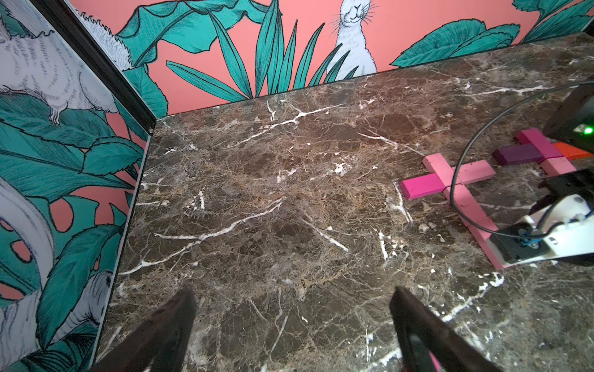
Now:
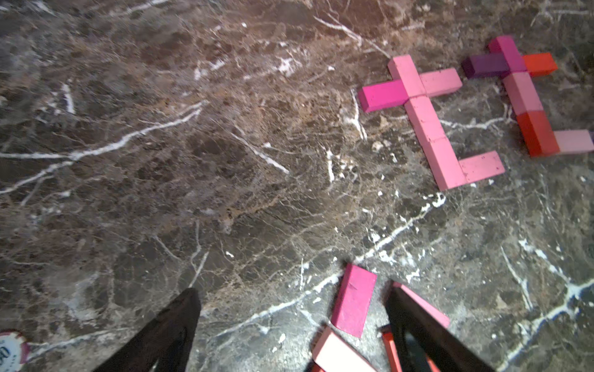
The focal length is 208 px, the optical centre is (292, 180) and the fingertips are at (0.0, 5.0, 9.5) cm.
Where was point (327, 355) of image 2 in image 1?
out of view
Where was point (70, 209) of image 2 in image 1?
[197, 274]
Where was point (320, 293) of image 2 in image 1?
[386, 366]
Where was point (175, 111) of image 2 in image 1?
[264, 205]
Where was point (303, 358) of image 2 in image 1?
out of view
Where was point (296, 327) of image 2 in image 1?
out of view
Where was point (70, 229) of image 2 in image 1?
[196, 290]
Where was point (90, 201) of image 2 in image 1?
[209, 270]
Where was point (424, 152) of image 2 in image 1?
[471, 232]
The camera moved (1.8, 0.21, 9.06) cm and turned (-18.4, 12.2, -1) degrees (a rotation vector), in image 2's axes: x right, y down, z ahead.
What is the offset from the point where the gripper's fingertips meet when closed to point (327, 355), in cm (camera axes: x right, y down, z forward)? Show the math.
In image 1: out of view, so can't triangulate
Depth ≈ 20.0 cm
Right of the camera ≈ 3.5 cm
Down from the camera ≈ 15.7 cm
From the fingertips = (right, down, depth) − fingertips = (3.5, 15.7, 20.0) − (0.0, 5.0, 9.5) = (3.5, 10.7, 10.5) cm
Between the fingers? no
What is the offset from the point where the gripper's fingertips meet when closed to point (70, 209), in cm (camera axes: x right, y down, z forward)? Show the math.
In image 1: (197, 274)
Lens distortion: small
Without the rotation = (197, 274) rotated by (18.4, -12.2, 1) degrees = (148, 206)
Parallax in x = 148 − 70 = 78 px
Pixels from centre = 148 − 292 = -144 px
Depth = (focal length × move right − pixels from centre × move ahead) / parallax = (208 × 1.8 − (-144) × 9.06) / 78 = (374.4 − (-1304.64)) / 78 = 1679.04 / 78 = 21.5 cm
Right of the camera ≈ -23.0 cm
Down from the camera ≈ 2.8 cm
From the fingertips = (right, down, depth) − fingertips = (-23.0, 2.8, 21.5) − (0.0, 5.0, 9.5) = (-23.0, -2.2, 12.0) cm
Between the fingers? no
